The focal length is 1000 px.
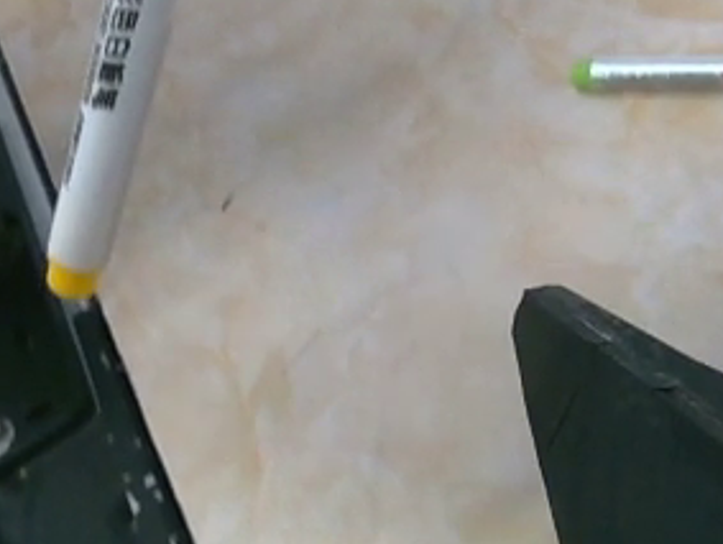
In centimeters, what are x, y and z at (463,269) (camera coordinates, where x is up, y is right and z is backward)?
(0.1, 3.3, -33.6)

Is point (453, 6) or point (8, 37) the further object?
point (8, 37)

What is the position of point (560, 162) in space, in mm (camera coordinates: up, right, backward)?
(38, 67, -346)

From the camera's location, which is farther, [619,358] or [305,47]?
[305,47]

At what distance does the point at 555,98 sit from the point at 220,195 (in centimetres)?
13.1

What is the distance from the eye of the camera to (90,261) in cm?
15.8

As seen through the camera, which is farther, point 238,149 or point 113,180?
point 238,149

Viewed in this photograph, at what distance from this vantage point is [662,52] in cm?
35.5

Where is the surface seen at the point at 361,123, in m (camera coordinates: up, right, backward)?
(0.057, 0.000, -0.386)

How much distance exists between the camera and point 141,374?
0.359m

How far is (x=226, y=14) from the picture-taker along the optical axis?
0.451m

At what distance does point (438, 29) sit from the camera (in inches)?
15.71

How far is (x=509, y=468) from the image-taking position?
0.297m

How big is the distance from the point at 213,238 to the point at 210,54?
0.336ft

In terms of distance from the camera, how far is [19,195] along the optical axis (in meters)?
0.424

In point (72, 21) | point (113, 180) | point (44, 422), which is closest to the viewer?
point (113, 180)

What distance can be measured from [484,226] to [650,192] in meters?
0.053

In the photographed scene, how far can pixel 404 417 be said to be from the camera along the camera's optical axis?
31.6cm

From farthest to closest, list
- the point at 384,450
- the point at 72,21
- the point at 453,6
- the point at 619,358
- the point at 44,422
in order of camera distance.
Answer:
the point at 72,21
the point at 453,6
the point at 44,422
the point at 384,450
the point at 619,358

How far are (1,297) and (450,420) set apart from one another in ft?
0.624

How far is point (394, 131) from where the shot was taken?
378 millimetres

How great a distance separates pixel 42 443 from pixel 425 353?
0.139 meters

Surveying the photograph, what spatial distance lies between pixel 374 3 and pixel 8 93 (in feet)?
0.628
